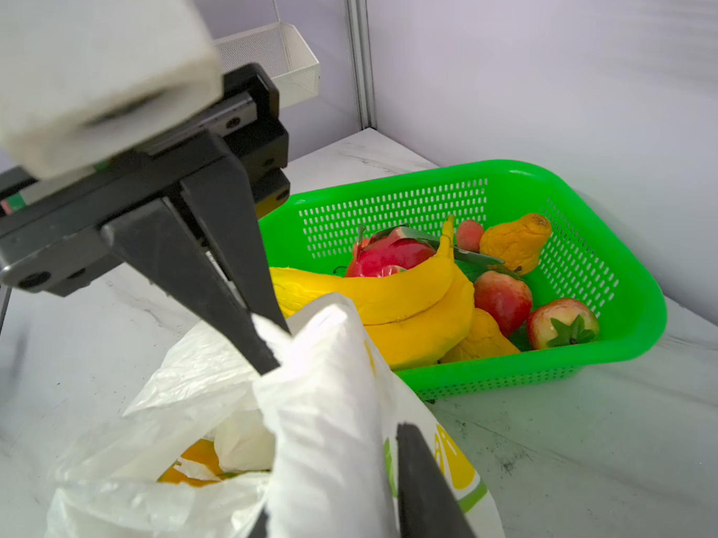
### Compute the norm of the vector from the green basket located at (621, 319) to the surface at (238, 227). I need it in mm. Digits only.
323

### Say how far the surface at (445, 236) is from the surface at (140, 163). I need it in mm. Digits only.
277

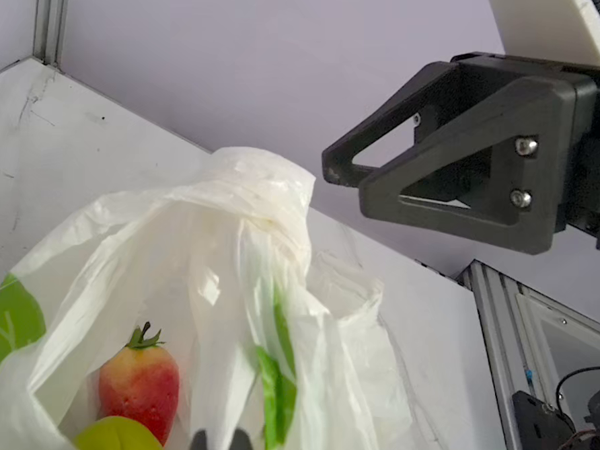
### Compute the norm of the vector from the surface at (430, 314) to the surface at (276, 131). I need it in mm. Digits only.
309

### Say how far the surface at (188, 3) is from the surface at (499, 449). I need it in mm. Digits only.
607

